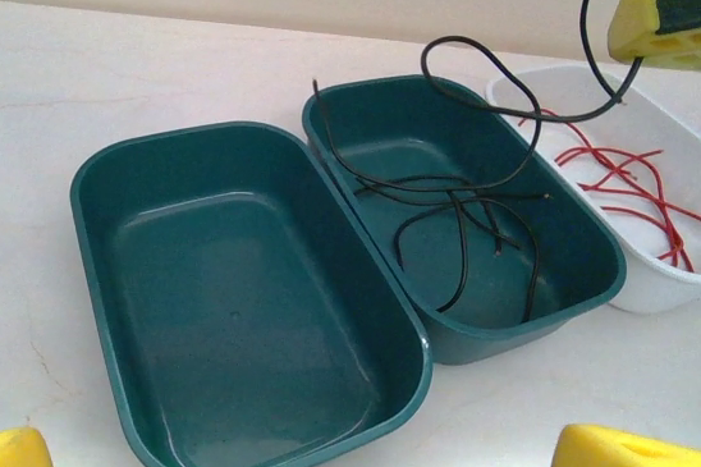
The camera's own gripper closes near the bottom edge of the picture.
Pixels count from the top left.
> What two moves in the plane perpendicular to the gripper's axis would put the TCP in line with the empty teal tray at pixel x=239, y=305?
Left by 39 mm and down by 103 mm.
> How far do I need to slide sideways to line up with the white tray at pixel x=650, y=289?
Right by 245 mm.
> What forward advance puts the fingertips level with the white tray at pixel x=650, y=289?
237 mm.
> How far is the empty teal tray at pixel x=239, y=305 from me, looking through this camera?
347 mm.
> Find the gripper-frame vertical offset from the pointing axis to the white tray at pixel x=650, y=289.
Down by 93 mm.
